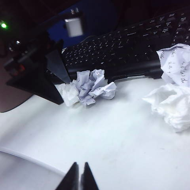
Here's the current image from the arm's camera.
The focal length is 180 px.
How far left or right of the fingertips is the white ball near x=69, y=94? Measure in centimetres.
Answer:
About 4.3 cm to the left, I think.
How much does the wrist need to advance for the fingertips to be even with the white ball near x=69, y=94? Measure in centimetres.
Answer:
Roughly 20.1 cm ahead of the tips.
